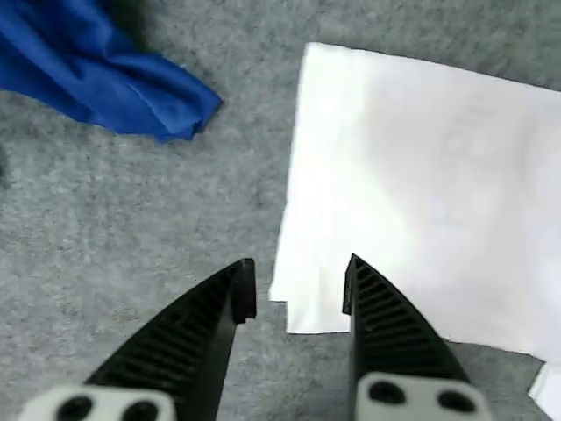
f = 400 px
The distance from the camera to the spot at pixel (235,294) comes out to 116 mm.
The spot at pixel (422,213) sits 226 mm from the camera.
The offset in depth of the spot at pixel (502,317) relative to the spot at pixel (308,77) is 38 mm.
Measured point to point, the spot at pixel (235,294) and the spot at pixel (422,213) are 148 mm apart.
